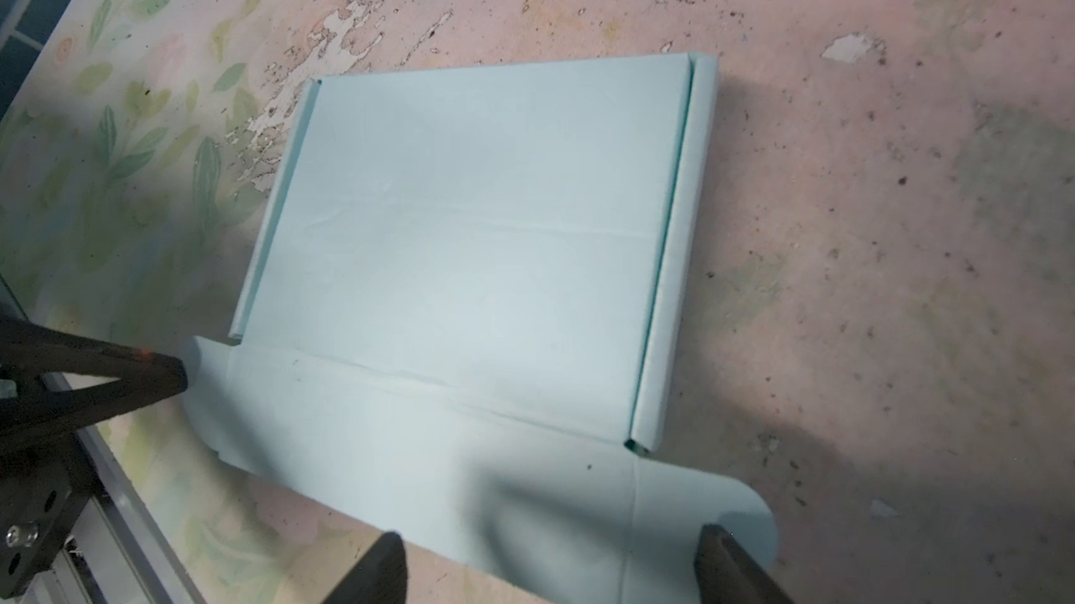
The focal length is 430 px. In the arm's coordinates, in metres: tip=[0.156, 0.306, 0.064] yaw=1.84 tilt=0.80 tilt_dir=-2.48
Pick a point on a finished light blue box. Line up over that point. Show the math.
Finished light blue box: pixel (441, 380)
Spot straight below the gripper: (560, 538)
Offset right in the image ≈ -0.035 m
Offset up in the image ≈ 0.038 m
Image right, in the arm's axes = (cos(yaw), sin(yaw)) = (cos(1.84), sin(1.84)) = (-0.266, 0.964)
Image up, in the arm's axes = (-sin(yaw), cos(yaw)) = (-0.964, -0.266)
Move = offset right * image right + offset up * image up = -0.035 * (-0.266, 0.964) + 0.038 * (-0.964, -0.266) = (-0.027, -0.044) m
Target = tip + move = (0.156, 0.306) + (-0.027, -0.044) = (0.129, 0.262) m
Distance to move = sqrt((-0.027)^2 + (-0.044)^2) = 0.052 m
Already lined up (within 0.02 m)? 0.052 >= 0.02, so no
